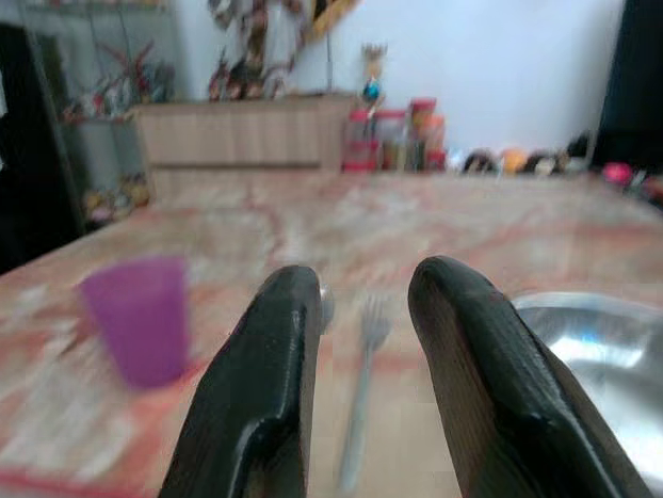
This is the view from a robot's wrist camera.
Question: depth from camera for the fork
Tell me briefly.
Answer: Somewhere near 30.9 centimeters.

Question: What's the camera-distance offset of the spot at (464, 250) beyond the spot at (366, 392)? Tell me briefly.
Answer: Around 24.8 centimeters, I think.

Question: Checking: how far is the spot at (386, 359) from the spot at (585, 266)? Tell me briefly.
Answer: 30.6 centimeters

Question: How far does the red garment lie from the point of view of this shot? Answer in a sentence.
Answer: I don't see a red garment.

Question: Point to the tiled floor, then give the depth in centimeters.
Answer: There isn't a tiled floor in this view.

